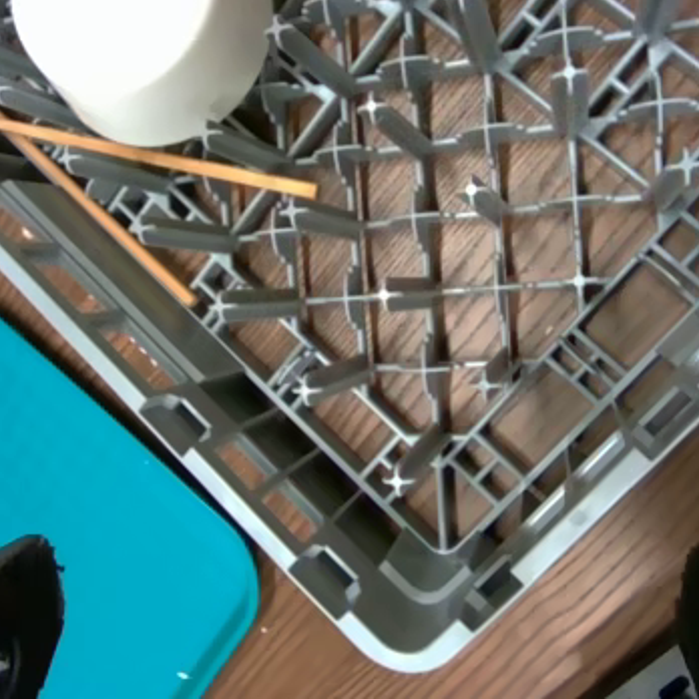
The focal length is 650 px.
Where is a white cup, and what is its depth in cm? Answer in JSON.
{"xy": [143, 45], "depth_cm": 27.8}
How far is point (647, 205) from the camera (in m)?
0.30
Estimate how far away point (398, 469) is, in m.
0.32
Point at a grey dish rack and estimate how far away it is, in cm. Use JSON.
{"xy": [416, 525], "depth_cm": 34.4}
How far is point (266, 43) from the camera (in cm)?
30.8
